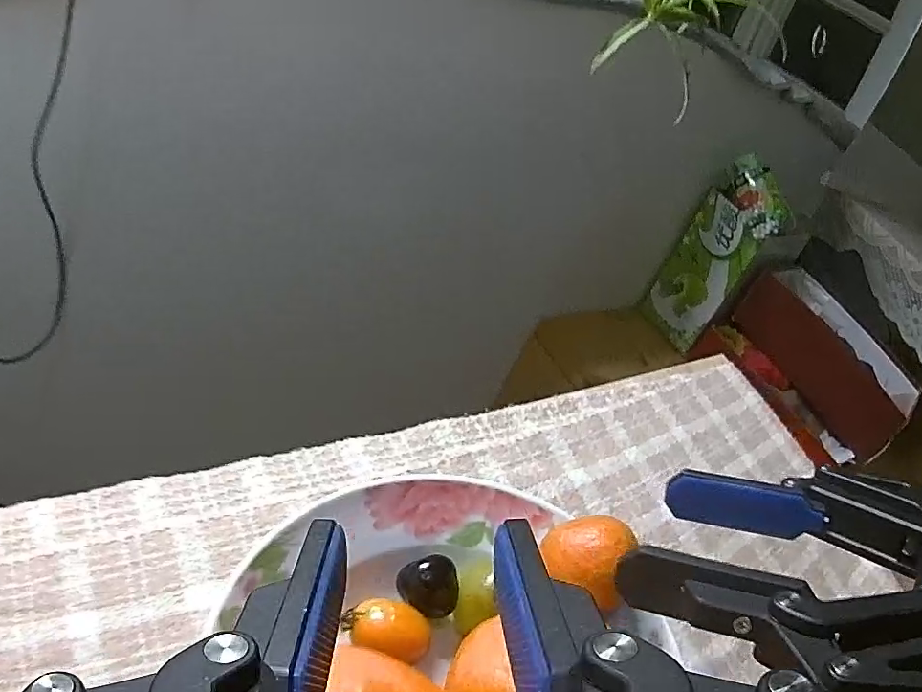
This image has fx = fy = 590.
Operator: Which is the more distant of the dark round fruit and the green packet?
Robot: the green packet
Operator: Let's figure out how wide the dark round fruit is.
Robot: 22 mm
Operator: Which is at less depth: the red box or the mandarin?
Robot: the mandarin
Operator: Can you measure the red box seen at x=823, y=361 to the green packet seen at x=717, y=245?
Robot: 232 mm
